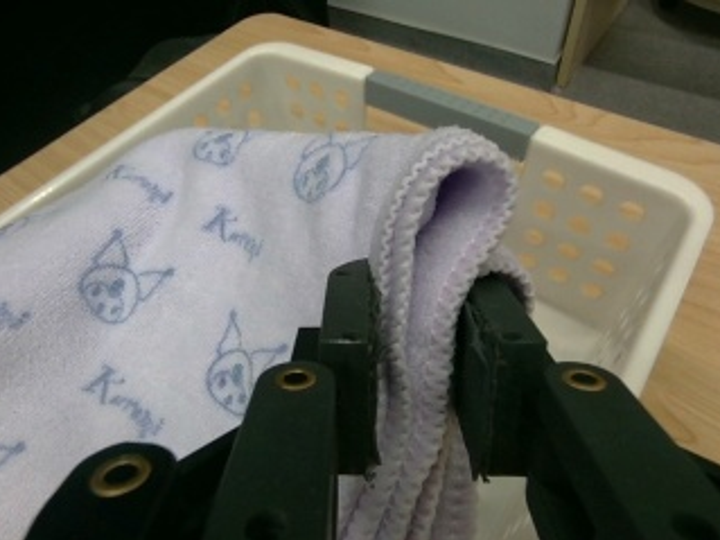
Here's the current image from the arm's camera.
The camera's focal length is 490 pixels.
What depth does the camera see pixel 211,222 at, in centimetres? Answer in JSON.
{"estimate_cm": 15.0}
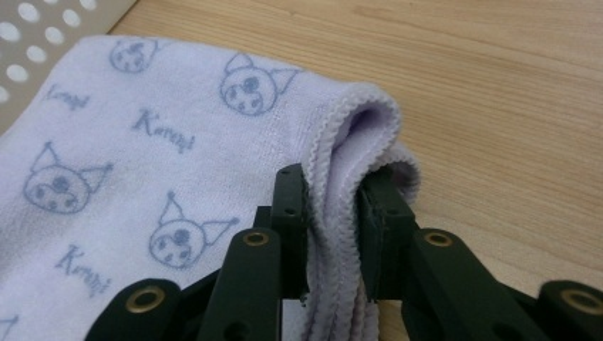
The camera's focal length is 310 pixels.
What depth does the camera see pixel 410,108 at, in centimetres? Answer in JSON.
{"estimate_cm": 13.6}
